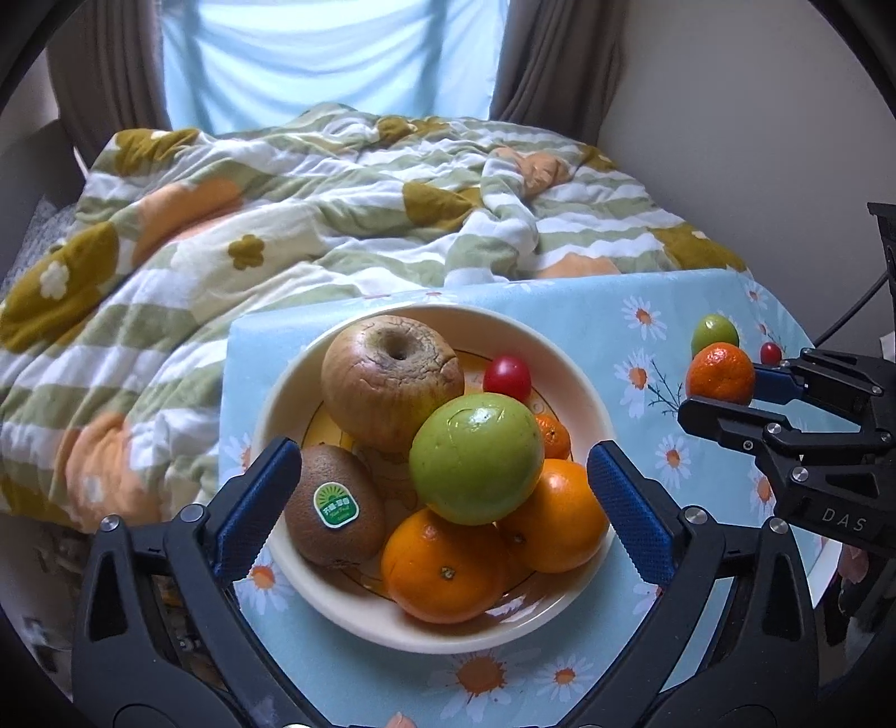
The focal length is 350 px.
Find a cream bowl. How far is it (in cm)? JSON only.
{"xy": [593, 392], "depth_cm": 19.5}
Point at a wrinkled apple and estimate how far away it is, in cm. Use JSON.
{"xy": [391, 386], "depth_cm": 14.5}
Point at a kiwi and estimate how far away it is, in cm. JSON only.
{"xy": [332, 507], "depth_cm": 13.4}
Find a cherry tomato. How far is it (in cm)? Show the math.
Position in the image: (507, 377)
Edges: (486, 370), (532, 383)
Size in pixels = √((532 − 486)² + (383 − 370)²) = 48 px
Physical size ≈ 2.9 cm
Depth = focal length × physical size / size in pixels = 350 × 2.9 / 48 = 21.1 cm
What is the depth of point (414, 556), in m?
0.120
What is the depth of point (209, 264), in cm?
45.6
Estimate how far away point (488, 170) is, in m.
0.689
